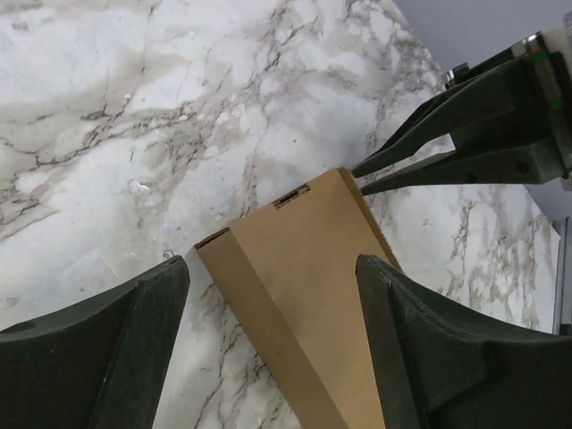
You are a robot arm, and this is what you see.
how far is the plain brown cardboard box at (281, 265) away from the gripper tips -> I'd put it at 3.4 centimeters.
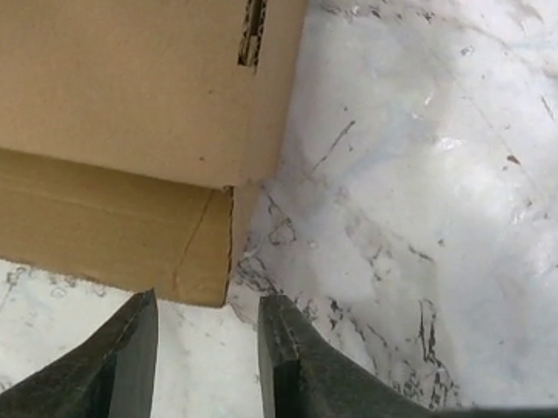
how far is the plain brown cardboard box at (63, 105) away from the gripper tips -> I'd put it at 6.6 centimeters.
